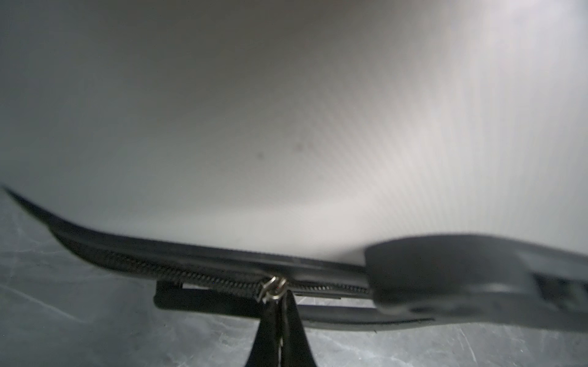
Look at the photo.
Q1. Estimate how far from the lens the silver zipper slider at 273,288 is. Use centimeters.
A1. 9.0 cm.

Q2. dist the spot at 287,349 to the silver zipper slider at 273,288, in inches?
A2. 1.1 in.

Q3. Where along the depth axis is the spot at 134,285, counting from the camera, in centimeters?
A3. 15.7 cm.

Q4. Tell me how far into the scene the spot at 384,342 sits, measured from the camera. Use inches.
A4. 7.5 in.

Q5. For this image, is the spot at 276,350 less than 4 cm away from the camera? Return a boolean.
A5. False

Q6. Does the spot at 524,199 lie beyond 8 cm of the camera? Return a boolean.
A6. False

